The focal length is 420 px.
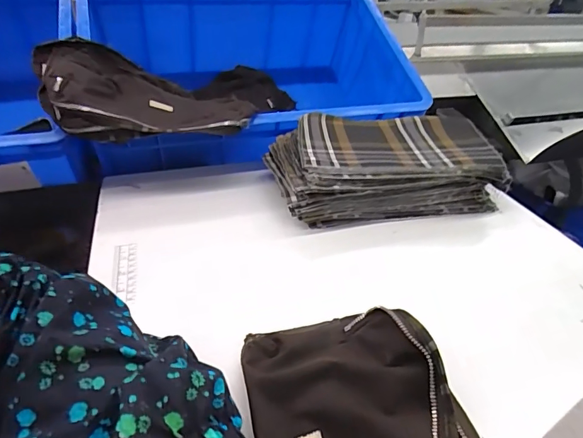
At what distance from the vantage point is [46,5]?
0.665 m

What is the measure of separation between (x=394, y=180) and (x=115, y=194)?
35.6cm

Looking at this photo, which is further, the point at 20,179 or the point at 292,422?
the point at 20,179

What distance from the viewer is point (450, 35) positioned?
3.620 feet

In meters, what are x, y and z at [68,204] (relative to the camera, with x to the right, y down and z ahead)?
(-0.321, -0.020, 0.600)

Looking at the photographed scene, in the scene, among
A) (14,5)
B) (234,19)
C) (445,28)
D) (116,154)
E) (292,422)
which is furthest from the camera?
(445,28)

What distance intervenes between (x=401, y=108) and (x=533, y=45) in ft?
2.561

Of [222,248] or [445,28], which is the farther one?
[445,28]

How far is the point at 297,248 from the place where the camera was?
19.03 inches

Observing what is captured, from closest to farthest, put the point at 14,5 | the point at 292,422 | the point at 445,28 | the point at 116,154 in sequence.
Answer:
the point at 292,422
the point at 116,154
the point at 14,5
the point at 445,28

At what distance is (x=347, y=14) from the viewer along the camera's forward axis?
2.807 ft

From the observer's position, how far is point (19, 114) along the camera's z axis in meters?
0.752

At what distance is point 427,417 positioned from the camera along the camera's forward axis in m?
0.276

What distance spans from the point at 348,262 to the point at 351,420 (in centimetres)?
22.2

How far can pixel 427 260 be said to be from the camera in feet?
1.595

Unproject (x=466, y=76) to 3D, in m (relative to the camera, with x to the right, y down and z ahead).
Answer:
(0.436, -0.354, 1.038)

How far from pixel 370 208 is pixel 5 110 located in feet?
2.201

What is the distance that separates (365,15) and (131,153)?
0.524 metres

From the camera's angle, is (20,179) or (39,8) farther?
(39,8)

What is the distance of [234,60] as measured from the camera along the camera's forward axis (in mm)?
875

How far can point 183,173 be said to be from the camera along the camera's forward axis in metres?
0.603

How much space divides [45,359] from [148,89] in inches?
18.15

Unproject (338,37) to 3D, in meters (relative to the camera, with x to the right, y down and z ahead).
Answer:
(0.099, -0.384, 0.885)
